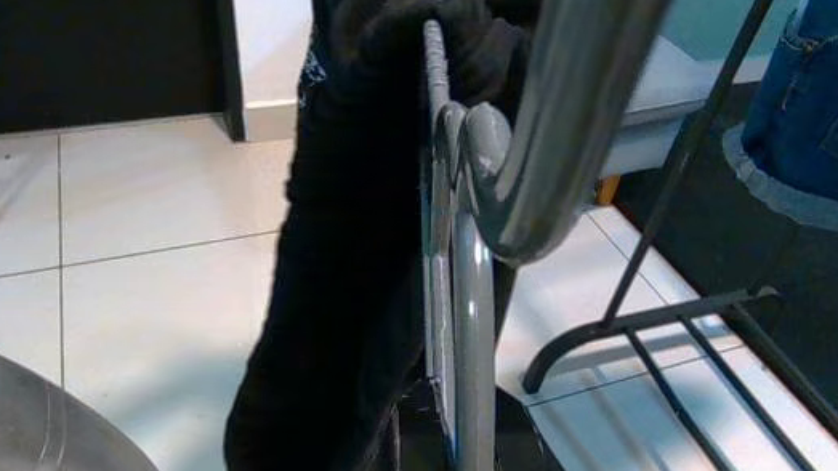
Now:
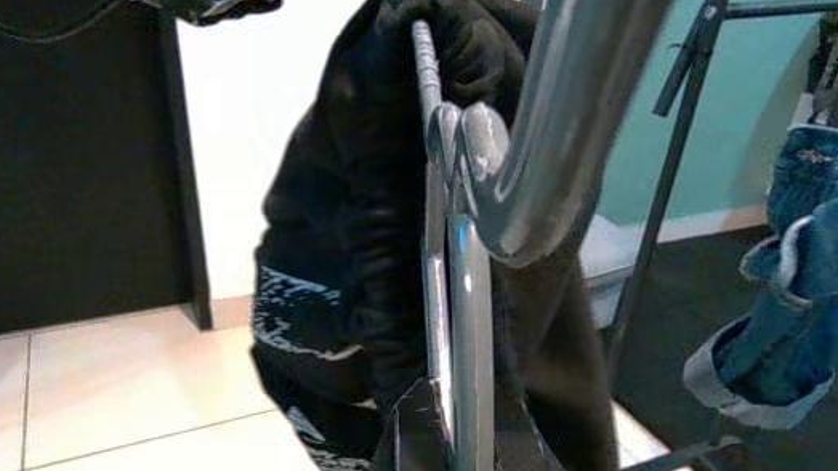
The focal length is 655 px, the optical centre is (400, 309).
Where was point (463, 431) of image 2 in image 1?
on the gripper
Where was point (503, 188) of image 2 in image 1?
on the gripper
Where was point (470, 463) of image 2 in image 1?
on the gripper
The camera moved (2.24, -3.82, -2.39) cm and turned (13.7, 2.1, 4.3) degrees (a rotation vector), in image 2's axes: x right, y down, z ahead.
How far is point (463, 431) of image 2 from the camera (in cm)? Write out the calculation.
In image 1: it moves with the camera, so can't triangulate
Depth by eye: about 7.4 cm
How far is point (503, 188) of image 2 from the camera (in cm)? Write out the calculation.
In image 1: it moves with the camera, so can't triangulate
Depth by eye: about 6.1 cm
